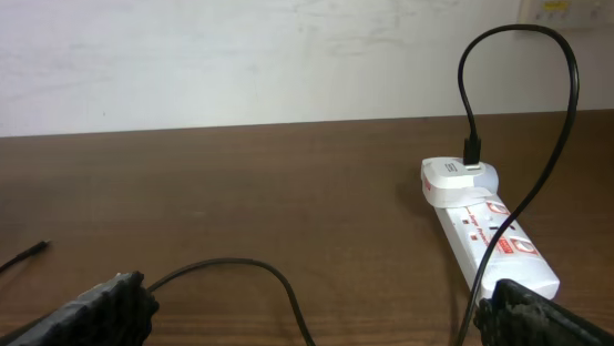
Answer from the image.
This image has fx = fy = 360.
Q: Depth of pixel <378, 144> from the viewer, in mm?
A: 543 millimeters
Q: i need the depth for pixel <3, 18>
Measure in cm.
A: 54.5 centimeters
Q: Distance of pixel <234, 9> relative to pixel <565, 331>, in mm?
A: 569 millimeters
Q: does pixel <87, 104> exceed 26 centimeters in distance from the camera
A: yes
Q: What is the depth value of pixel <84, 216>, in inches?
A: 16.8 inches
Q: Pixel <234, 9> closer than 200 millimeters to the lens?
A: no
